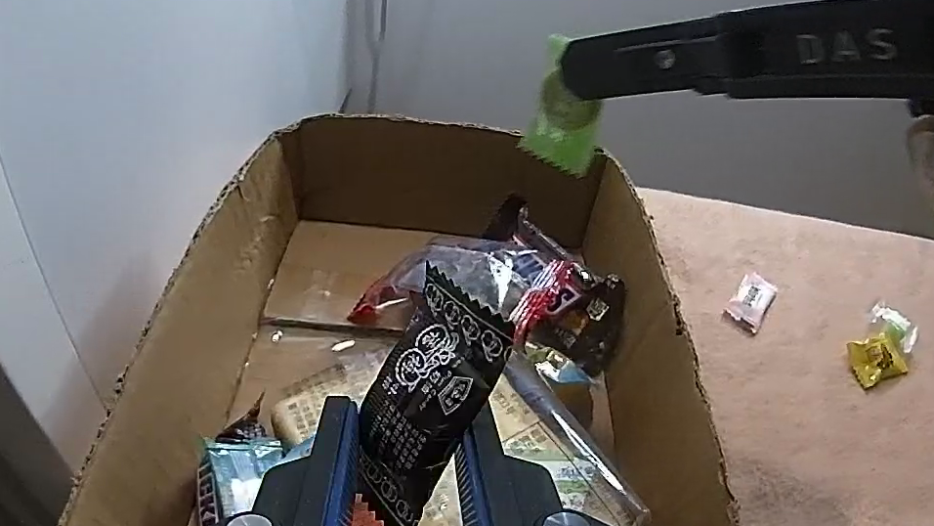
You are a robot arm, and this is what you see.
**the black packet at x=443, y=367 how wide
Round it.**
2 cm

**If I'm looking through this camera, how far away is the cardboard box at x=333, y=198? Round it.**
31 cm

